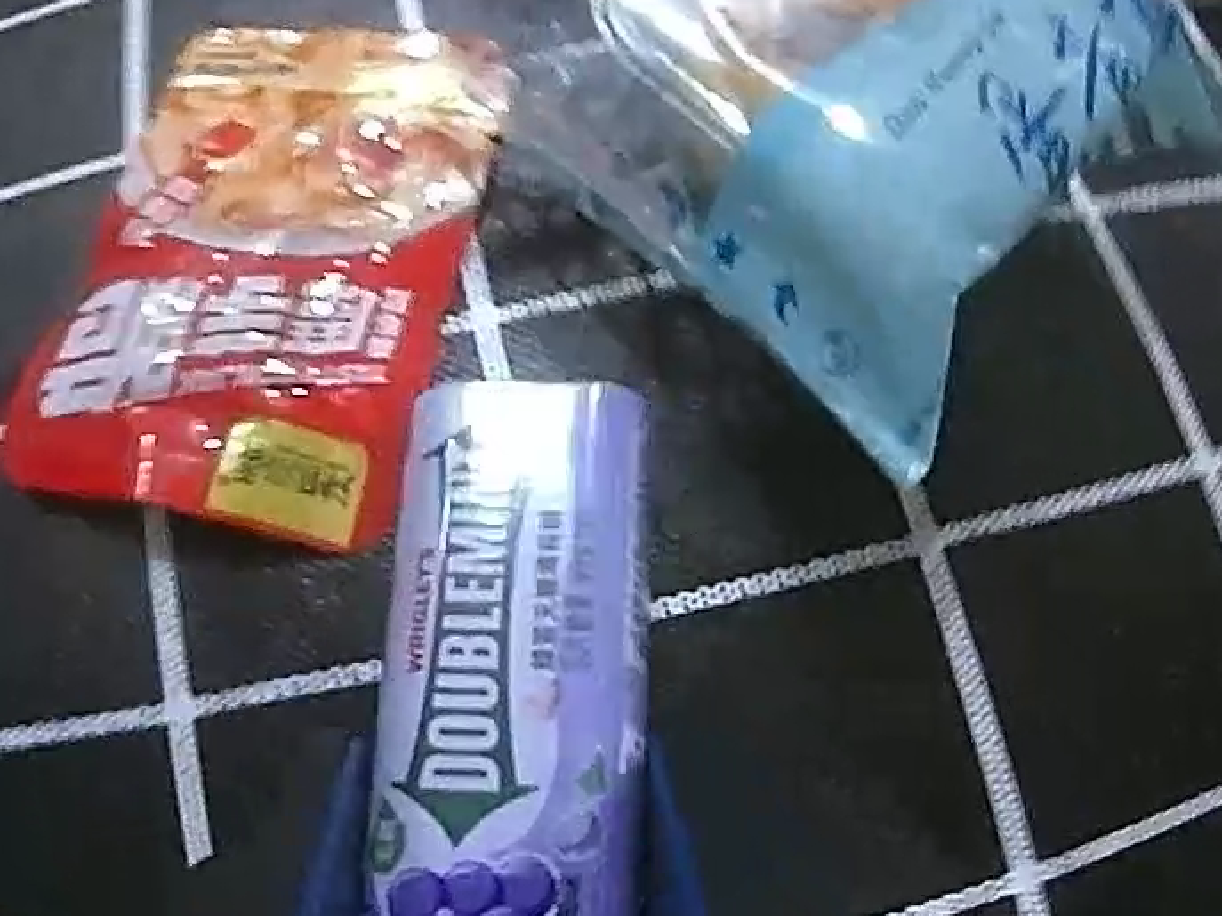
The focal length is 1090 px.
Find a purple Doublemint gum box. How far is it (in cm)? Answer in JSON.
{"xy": [514, 664], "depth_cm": 10.4}
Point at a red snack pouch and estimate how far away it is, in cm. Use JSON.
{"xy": [237, 367], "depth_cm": 13.7}
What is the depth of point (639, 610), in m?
0.114
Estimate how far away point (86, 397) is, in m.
0.136
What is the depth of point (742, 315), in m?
0.122
